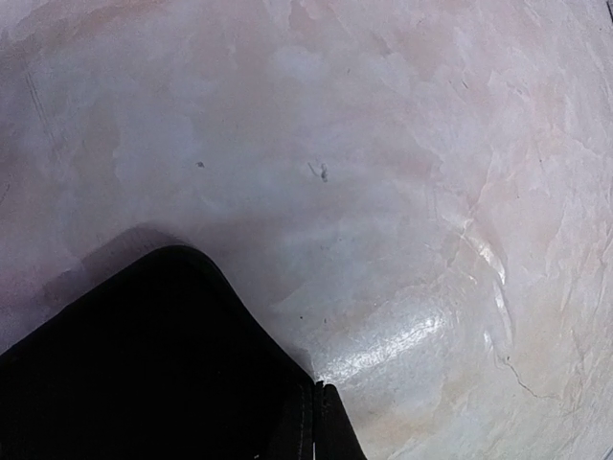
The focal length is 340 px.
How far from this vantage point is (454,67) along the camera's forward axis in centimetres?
11.8

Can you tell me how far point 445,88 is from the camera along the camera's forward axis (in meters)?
0.116

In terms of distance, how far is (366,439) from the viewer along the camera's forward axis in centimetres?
10.7

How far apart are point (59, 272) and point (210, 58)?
0.080 metres

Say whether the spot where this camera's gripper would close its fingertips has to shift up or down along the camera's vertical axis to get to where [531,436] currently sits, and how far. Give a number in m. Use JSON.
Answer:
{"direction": "down", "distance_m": 0.063}

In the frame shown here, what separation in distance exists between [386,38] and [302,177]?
2.51 inches

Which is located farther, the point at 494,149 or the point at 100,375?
the point at 494,149

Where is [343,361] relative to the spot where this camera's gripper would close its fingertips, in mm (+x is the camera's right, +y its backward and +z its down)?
(10, -10, -8)

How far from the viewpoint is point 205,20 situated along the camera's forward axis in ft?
0.305

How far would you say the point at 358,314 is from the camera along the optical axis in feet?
0.346

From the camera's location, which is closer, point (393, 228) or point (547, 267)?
point (393, 228)

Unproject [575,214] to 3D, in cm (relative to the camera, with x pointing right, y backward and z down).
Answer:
(14.1, -13.9, -0.9)

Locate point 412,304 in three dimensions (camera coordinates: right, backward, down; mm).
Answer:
(36, -111, 25)

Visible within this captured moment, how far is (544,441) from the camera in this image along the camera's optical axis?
0.138 metres

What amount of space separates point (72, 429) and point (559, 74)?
277 mm

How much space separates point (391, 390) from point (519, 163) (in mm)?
108

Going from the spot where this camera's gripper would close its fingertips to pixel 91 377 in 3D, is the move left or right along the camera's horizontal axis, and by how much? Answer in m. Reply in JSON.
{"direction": "left", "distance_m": 0.068}

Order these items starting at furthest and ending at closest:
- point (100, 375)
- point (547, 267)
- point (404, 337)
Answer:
point (547, 267), point (404, 337), point (100, 375)

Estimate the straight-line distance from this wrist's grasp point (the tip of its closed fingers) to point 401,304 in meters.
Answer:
0.043

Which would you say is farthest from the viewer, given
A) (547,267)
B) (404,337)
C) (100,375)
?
(547,267)

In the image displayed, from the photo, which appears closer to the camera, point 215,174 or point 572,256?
point 215,174

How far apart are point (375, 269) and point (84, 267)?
9.0cm

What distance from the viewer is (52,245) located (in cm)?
8.1

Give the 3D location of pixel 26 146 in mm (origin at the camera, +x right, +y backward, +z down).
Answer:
(-88, -78, -27)

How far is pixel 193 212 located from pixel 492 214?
0.110m

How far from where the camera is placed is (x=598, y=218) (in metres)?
0.147

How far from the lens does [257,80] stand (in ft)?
0.320
